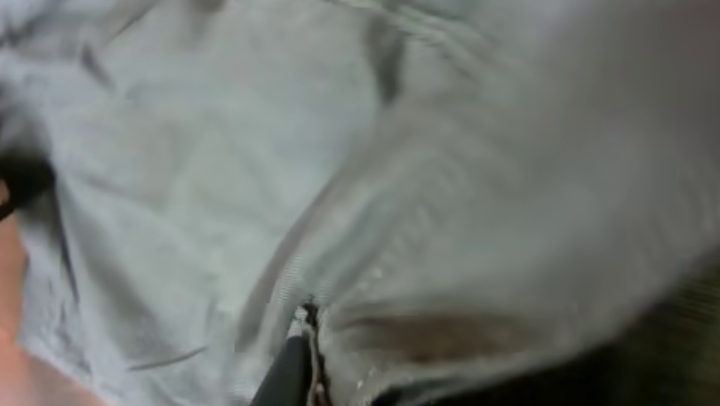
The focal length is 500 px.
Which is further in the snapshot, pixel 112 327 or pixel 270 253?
pixel 112 327

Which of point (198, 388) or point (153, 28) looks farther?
point (198, 388)

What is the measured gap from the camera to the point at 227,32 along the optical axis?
23.0 centimetres

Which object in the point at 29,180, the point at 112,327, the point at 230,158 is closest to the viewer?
the point at 230,158

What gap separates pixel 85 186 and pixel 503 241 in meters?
0.288

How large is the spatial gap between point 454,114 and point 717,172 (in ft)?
0.266

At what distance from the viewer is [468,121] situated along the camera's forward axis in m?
0.183

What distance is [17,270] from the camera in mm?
467

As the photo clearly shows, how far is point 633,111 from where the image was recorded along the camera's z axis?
0.502 ft

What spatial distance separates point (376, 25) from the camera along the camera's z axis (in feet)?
0.622

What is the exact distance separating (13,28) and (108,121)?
0.394ft

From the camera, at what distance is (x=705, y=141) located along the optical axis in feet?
0.482

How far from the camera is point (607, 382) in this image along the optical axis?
0.182 meters

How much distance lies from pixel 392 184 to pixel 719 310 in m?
0.114

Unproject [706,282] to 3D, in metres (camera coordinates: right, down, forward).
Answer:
(0.106, 0.024, 0.158)

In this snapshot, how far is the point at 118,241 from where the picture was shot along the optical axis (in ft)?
1.056

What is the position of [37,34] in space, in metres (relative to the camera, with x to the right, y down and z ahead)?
(-0.222, -0.116, 0.323)

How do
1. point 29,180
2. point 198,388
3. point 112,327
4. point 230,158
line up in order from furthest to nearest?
point 29,180
point 112,327
point 198,388
point 230,158

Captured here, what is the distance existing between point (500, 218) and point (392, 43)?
0.076 meters

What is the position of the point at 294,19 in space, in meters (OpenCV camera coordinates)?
(-0.028, -0.078, 0.207)

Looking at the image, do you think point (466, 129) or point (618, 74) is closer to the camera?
point (618, 74)

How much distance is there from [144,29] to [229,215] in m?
0.111

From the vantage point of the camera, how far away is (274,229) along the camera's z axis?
248 mm
